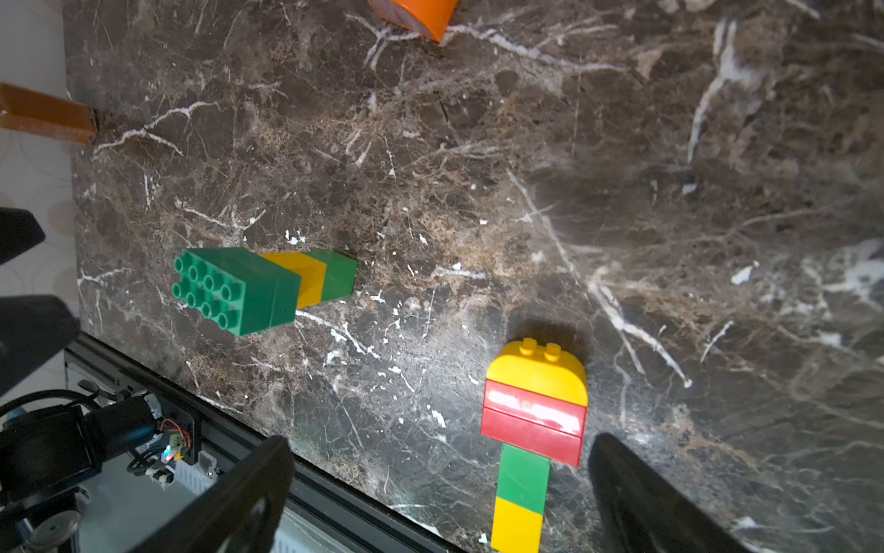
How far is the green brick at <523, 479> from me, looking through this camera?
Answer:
I'd say 0.207 metres.
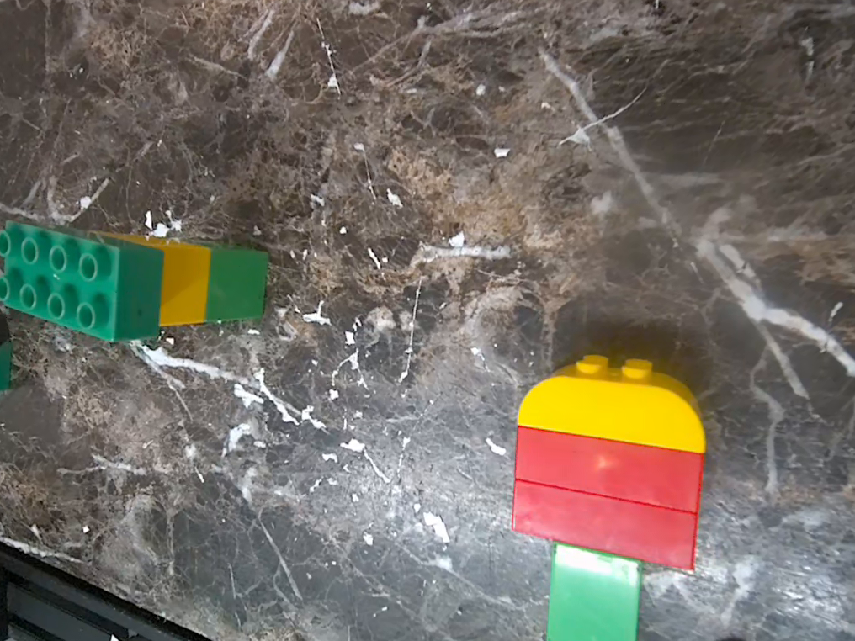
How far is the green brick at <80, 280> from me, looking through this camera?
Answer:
I'd say 0.202 metres.
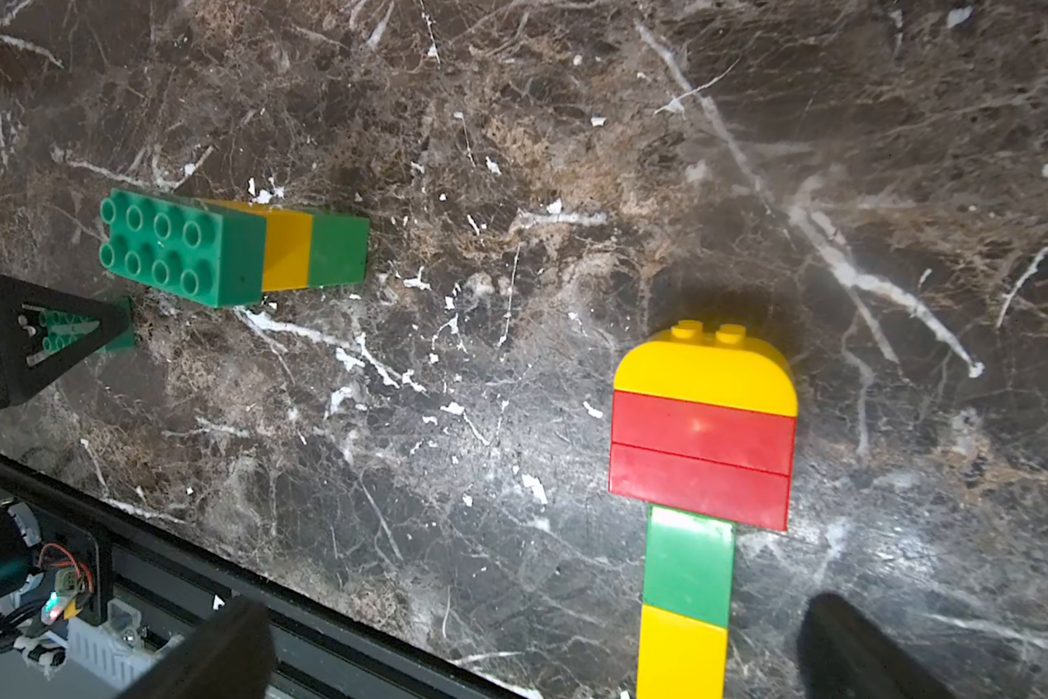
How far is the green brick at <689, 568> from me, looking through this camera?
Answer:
I'd say 0.206 metres.
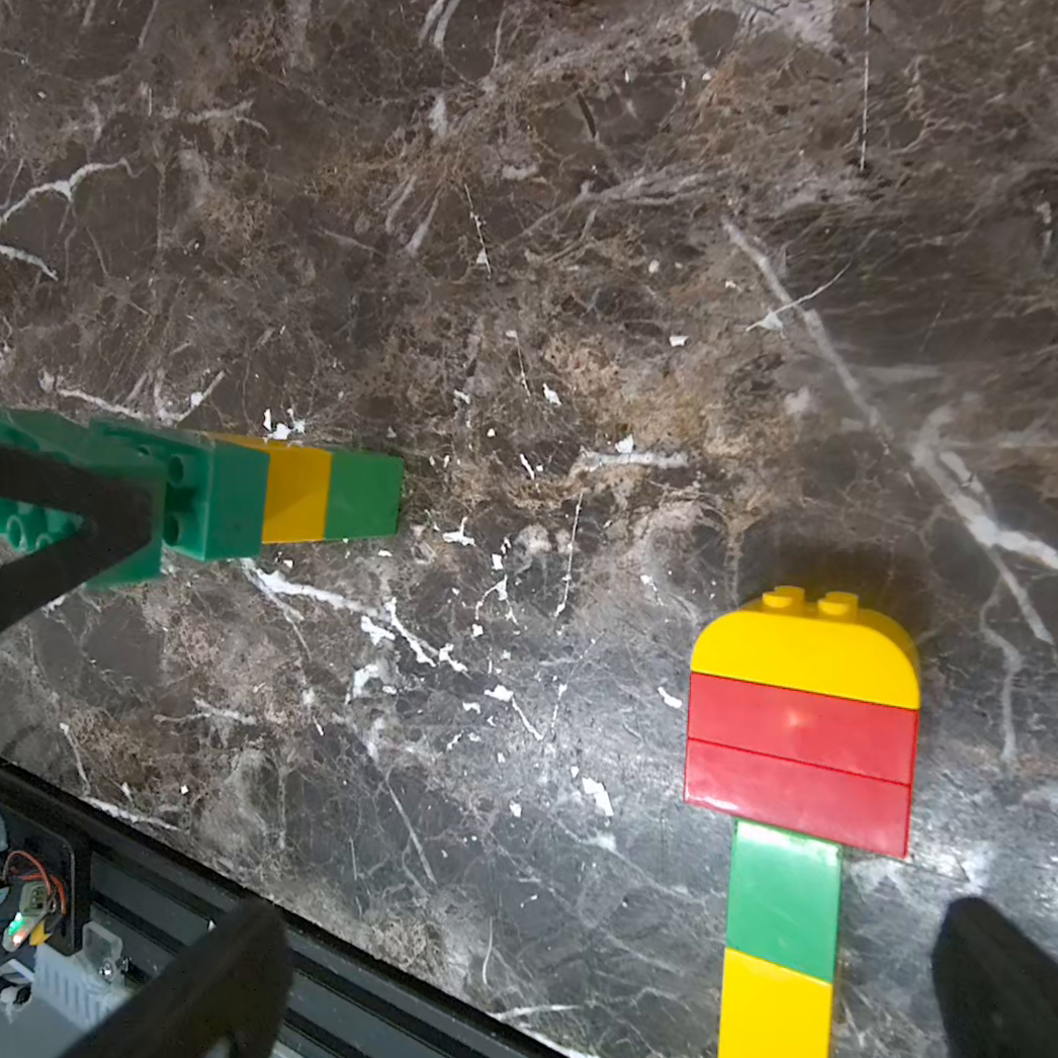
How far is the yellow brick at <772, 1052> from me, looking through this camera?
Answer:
I'd say 0.201 metres.
